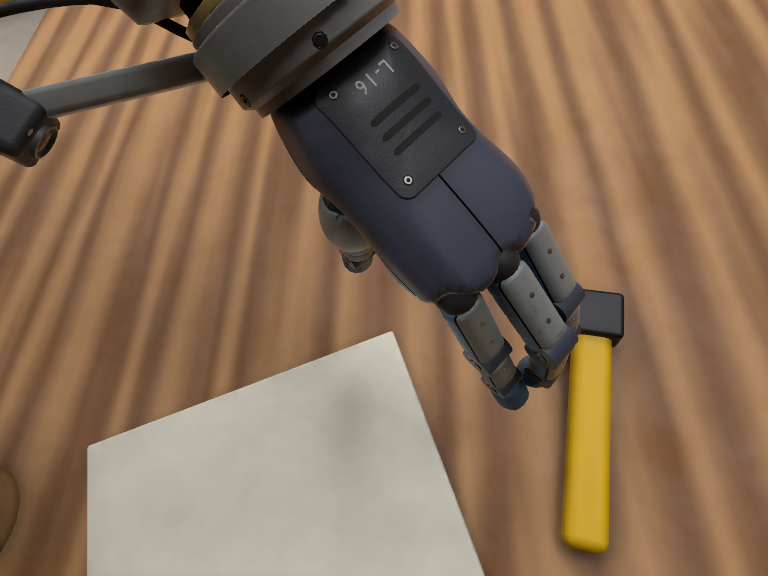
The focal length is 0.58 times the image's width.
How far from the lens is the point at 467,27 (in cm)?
45.2

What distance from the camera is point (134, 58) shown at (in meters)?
0.52

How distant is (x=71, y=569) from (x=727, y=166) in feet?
1.67

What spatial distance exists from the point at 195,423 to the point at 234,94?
0.775ft

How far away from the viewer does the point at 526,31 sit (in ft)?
1.43

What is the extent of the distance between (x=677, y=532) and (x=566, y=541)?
59mm

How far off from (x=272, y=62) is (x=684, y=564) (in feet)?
0.94

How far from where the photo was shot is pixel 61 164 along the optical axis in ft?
1.50

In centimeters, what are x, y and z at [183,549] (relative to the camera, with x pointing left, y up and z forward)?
(11.7, -15.2, 26.7)

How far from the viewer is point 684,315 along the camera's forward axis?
0.939 feet

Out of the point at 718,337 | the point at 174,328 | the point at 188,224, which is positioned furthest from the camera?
the point at 188,224

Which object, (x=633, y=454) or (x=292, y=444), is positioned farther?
(x=292, y=444)

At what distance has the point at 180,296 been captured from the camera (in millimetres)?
357

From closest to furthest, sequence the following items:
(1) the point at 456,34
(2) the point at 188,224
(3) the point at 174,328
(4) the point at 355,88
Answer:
(4) the point at 355,88
(3) the point at 174,328
(2) the point at 188,224
(1) the point at 456,34

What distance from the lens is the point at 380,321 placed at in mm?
319

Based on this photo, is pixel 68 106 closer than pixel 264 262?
Yes

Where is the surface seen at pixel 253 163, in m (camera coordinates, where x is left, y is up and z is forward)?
(0.118, 0.112, 0.412)

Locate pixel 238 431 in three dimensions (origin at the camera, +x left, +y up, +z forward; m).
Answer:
(0.094, -0.092, 0.294)

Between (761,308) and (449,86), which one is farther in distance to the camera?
(449,86)

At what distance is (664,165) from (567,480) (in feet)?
0.80

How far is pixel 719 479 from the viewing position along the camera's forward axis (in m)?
0.24

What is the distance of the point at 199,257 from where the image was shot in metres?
0.37

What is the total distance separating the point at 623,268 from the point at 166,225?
1.186 feet
